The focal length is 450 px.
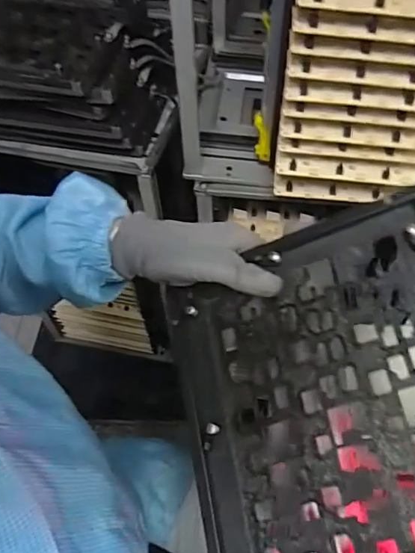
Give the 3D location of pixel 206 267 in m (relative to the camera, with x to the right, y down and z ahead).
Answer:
(0.002, -0.006, 0.368)

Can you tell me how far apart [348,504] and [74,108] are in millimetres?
526

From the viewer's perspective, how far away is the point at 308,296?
0.35 meters

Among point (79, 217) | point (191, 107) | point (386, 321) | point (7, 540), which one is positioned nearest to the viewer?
point (7, 540)

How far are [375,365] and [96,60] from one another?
497mm

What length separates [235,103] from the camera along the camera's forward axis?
747 millimetres

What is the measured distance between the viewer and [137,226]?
38.5 cm

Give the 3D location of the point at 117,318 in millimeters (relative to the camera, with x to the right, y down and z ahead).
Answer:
(-178, 93, 964)

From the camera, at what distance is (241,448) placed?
1.114ft

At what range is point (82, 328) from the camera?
1026mm

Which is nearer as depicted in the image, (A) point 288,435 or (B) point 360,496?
(B) point 360,496

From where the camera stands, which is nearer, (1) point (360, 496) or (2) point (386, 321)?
(1) point (360, 496)

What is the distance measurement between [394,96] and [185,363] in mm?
744

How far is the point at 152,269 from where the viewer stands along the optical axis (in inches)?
15.45

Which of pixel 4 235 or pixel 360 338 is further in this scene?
pixel 4 235

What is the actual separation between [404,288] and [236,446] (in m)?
0.18

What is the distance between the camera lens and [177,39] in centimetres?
52.4

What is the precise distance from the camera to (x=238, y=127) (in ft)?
2.19

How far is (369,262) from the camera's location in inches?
13.34

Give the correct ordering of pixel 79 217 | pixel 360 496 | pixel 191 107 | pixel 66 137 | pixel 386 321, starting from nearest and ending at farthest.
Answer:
1. pixel 360 496
2. pixel 386 321
3. pixel 79 217
4. pixel 191 107
5. pixel 66 137

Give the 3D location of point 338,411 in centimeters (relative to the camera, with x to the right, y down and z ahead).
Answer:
(9.7, 10.0, 31.4)

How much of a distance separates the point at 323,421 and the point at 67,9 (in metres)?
0.66

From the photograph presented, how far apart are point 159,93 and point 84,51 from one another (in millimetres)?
115
